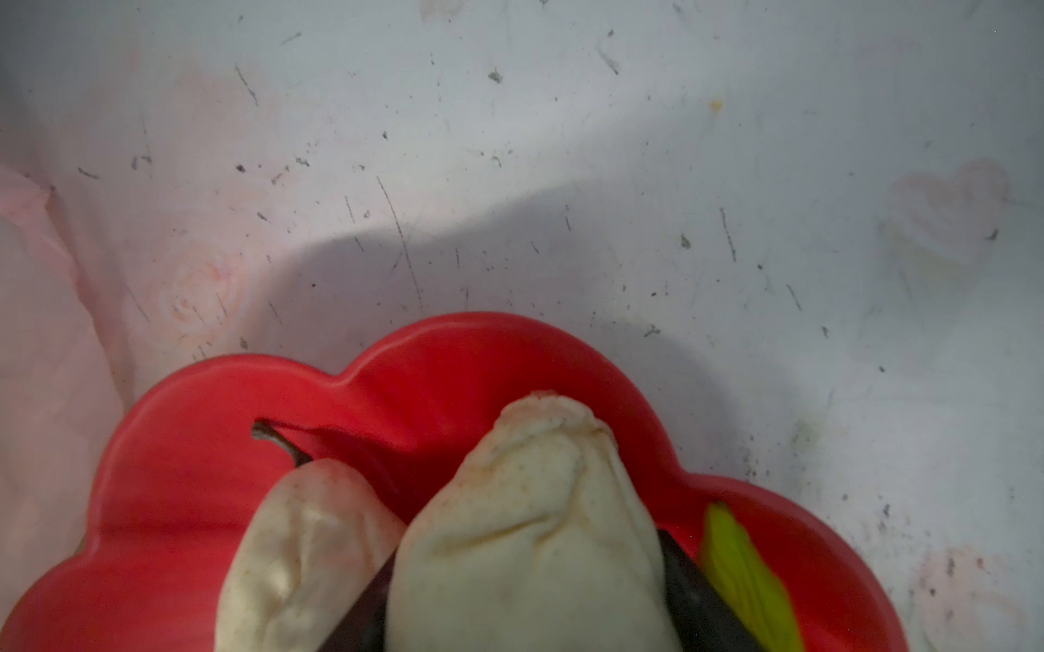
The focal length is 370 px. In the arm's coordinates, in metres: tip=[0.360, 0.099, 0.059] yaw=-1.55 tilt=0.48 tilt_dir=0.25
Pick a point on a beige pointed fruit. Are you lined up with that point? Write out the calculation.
Beige pointed fruit: at (536, 497)
Where the gripper would land: (539, 476)
Offset right in the picture ≈ 0.004 m
Offset up in the picture ≈ 0.022 m (measured parallel to the ground, though from here the point appears below the landing spot)
Picture right, in the arm's axes = (cos(yaw), sin(yaw)) = (cos(-1.55), sin(-1.55)) = (0.021, -1.000)
Picture up, in the arm's axes = (-sin(yaw), cos(yaw)) = (1.000, 0.021)
Move = offset right × picture right + offset up × picture up = 0.004 × (0.021, -1.000) + 0.022 × (1.000, 0.021) = (0.022, -0.004) m
New position = tip + move = (0.360, 0.099) + (0.022, -0.004) = (0.382, 0.095) m
Distance to move = √(0.022² + (-0.004)²) = 0.022 m
Lined up (within 0.02 m)? 0.022 ≥ 0.02, so no
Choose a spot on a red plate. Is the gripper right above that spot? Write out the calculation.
Red plate: at (197, 480)
Where the gripper would land: (539, 476)
Offset right in the picture ≈ -0.104 m
Offset up in the picture ≈ 0.007 m
Picture right, in the arm's axes = (cos(yaw), sin(yaw)) = (cos(-1.55), sin(-1.55)) = (0.021, -1.000)
Picture up, in the arm's axes = (-sin(yaw), cos(yaw)) = (1.000, 0.021)
Move = offset right × picture right + offset up × picture up = -0.104 × (0.021, -1.000) + 0.007 × (1.000, 0.021) = (0.005, 0.104) m
New position = tip + move = (0.360, 0.099) + (0.005, 0.104) = (0.365, 0.203) m
Distance to move = √(0.005² + 0.104²) = 0.104 m
Lined up (within 0.02 m)? 0.104 ≥ 0.02, so no
